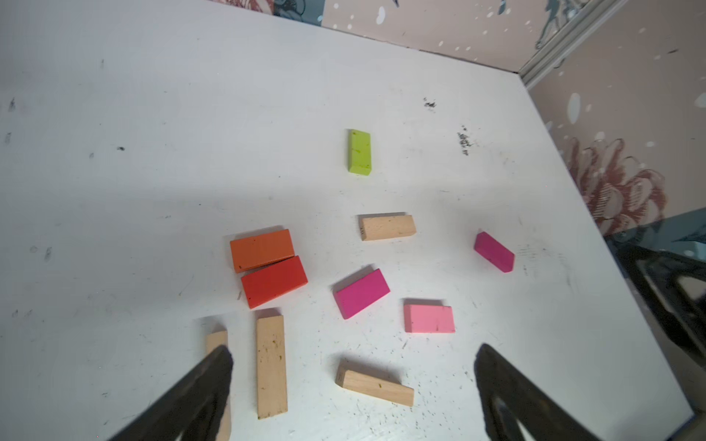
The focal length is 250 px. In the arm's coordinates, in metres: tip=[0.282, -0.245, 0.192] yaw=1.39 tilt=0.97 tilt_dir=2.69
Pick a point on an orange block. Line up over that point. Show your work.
Orange block: pixel (261, 250)
Spot straight below the gripper: (285, 349)
Offset right in the picture: about -0.036 m
Offset up in the picture: about 0.087 m
Picture right, in the arm's axes = (cos(yaw), sin(yaw)) = (cos(1.39), sin(1.39)) = (0.180, 0.984)
Picture up, in the arm's axes = (-sin(yaw), cos(yaw)) = (-0.984, 0.180)
Move = offset right * picture right + offset up * picture up = -0.036 * (0.180, 0.984) + 0.087 * (-0.984, 0.180) = (-0.092, -0.020) m
Target = tip + move = (0.282, -0.245) + (-0.092, -0.020) = (0.190, -0.265) m
Length of the move = sqrt((-0.092)^2 + (-0.020)^2) = 0.094 m
Lined up already (within 0.02 m)? 0.094 >= 0.02, so no
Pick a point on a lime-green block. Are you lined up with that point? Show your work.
Lime-green block: pixel (359, 158)
Spot straight below the gripper: (285, 349)
Offset right in the picture: about 0.072 m
Offset up in the picture: about 0.222 m
Picture right, in the arm's axes = (cos(yaw), sin(yaw)) = (cos(1.39), sin(1.39)) = (0.180, 0.984)
Picture up, in the arm's axes = (-sin(yaw), cos(yaw)) = (-0.984, 0.180)
Move = offset right * picture right + offset up * picture up = 0.072 * (0.180, 0.984) + 0.222 * (-0.984, 0.180) = (-0.205, 0.111) m
Target = tip + move = (0.282, -0.245) + (-0.205, 0.111) = (0.077, -0.134) m
Length of the move = sqrt((-0.205)^2 + 0.111^2) = 0.233 m
Lined up (within 0.02 m)? 0.233 >= 0.02, so no
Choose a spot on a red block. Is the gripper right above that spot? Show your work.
Red block: pixel (270, 282)
Spot straight below the gripper: (285, 349)
Offset right in the picture: about -0.023 m
Offset up in the picture: about 0.057 m
Picture right, in the arm's axes = (cos(yaw), sin(yaw)) = (cos(1.39), sin(1.39)) = (0.180, 0.984)
Picture up, in the arm's axes = (-sin(yaw), cos(yaw)) = (-0.984, 0.180)
Move = offset right * picture right + offset up * picture up = -0.023 * (0.180, 0.984) + 0.057 * (-0.984, 0.180) = (-0.060, -0.012) m
Target = tip + move = (0.282, -0.245) + (-0.060, -0.012) = (0.222, -0.257) m
Length of the move = sqrt((-0.060)^2 + (-0.012)^2) = 0.061 m
Lined up (within 0.02 m)? 0.061 >= 0.02, so no
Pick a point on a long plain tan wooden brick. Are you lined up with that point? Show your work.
Long plain tan wooden brick: pixel (388, 227)
Spot straight below the gripper: (285, 349)
Offset right in the picture: about 0.113 m
Offset up in the picture: about 0.131 m
Picture right, in the arm's axes = (cos(yaw), sin(yaw)) = (cos(1.39), sin(1.39)) = (0.180, 0.984)
Picture up, in the arm's axes = (-sin(yaw), cos(yaw)) = (-0.984, 0.180)
Move = offset right * picture right + offset up * picture up = 0.113 * (0.180, 0.984) + 0.131 * (-0.984, 0.180) = (-0.109, 0.135) m
Target = tip + move = (0.282, -0.245) + (-0.109, 0.135) = (0.173, -0.110) m
Length of the move = sqrt((-0.109)^2 + 0.135^2) = 0.174 m
Lined up (within 0.02 m)? 0.174 >= 0.02, so no
